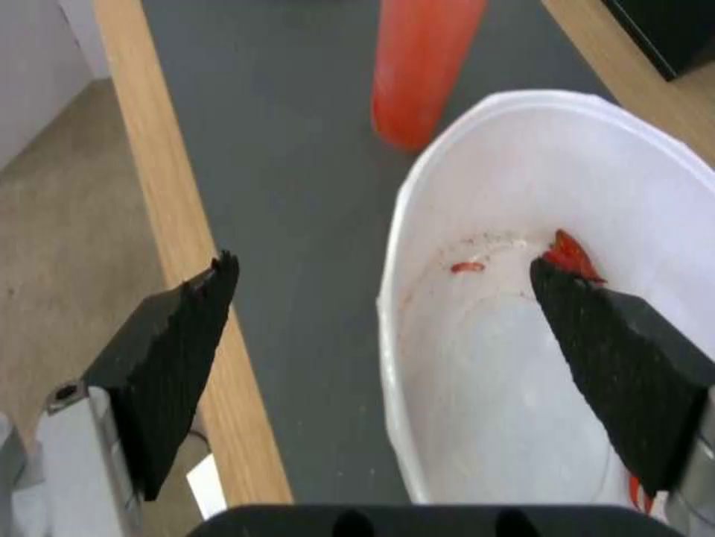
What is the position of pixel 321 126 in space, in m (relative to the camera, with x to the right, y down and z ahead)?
(-0.029, -0.086, 0.293)

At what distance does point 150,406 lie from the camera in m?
0.076

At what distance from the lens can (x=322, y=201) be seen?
0.271 metres

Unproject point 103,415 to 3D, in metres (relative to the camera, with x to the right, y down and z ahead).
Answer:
(-0.046, 0.020, 0.066)

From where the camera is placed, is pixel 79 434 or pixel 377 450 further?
pixel 377 450

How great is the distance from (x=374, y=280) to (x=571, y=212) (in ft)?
0.468

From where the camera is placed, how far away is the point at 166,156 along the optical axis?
26.6cm

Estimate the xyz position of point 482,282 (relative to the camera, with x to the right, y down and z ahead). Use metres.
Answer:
(0.092, 0.008, 0.266)

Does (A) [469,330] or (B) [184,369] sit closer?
(B) [184,369]

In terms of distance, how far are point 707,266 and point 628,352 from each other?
0.656ft

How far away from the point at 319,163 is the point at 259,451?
160 mm

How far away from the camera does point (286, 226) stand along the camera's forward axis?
0.854 ft

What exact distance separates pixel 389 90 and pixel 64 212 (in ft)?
3.804

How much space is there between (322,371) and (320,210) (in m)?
0.090

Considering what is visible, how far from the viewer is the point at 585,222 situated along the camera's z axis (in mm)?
251

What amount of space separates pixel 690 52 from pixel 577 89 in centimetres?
13.2

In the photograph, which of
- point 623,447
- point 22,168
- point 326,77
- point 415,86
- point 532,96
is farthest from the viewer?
point 22,168

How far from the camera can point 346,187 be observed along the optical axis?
0.278 m

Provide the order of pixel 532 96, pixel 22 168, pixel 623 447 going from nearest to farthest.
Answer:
pixel 623 447 < pixel 532 96 < pixel 22 168

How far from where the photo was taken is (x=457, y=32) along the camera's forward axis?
0.216 meters

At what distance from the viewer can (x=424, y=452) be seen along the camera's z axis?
224 millimetres

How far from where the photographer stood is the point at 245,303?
239 millimetres

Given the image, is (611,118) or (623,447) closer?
(623,447)
